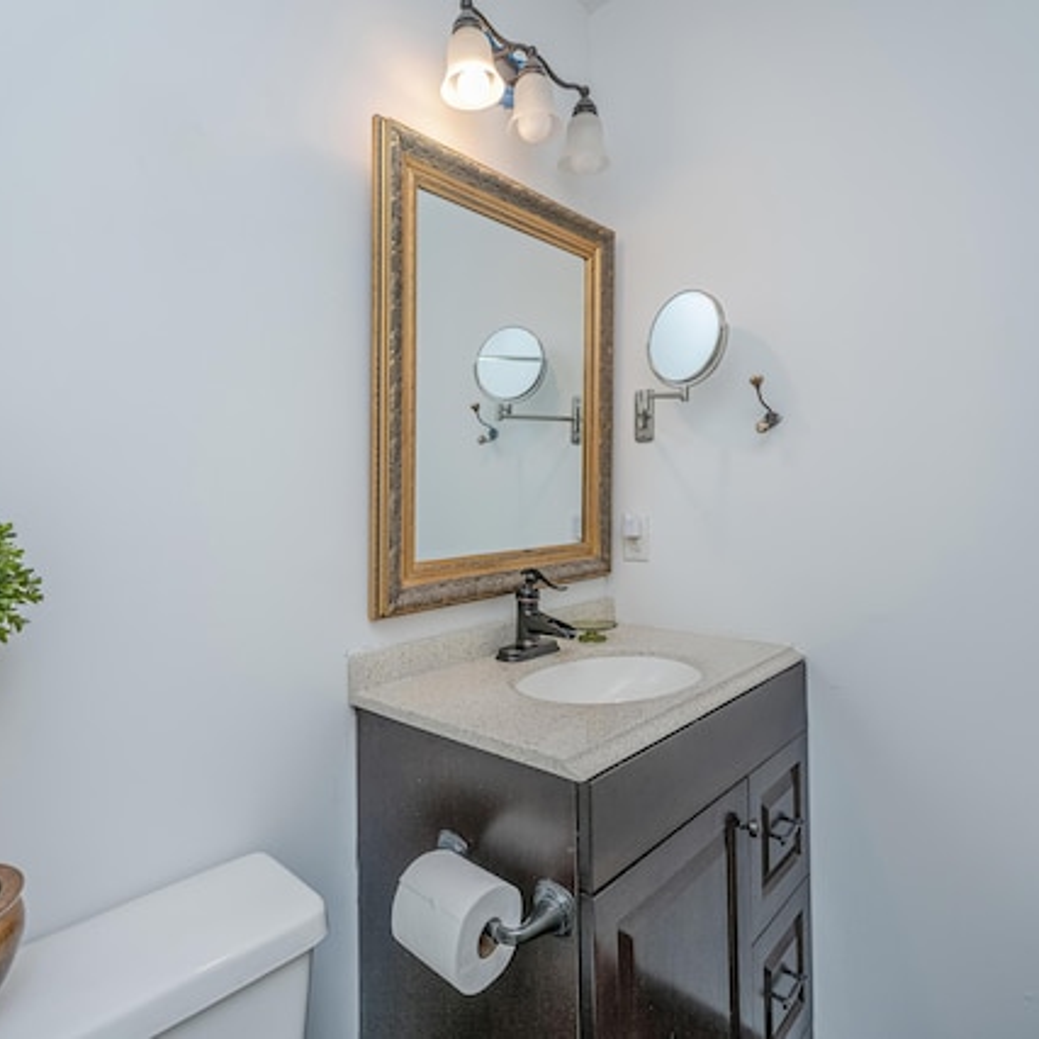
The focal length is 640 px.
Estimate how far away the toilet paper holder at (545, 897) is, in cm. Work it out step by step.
Edges: (437, 848), (575, 918)
Physical span ~ 19.5 cm
Span in the image = sqrt((575 - 437)**2 + (918 - 848)**2) = 155 px
Depth = focal length * physical span / span in the image = 640 * 19.5 / 155 = 80.5 cm
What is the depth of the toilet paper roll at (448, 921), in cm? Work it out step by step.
Edges: (398, 881), (512, 958)
Physical span ~ 17.0 cm
Span in the image = sqrt((512 - 398)**2 + (958 - 881)**2) = 138 px
Depth = focal length * physical span / span in the image = 640 * 17.0 / 138 = 78.8 cm
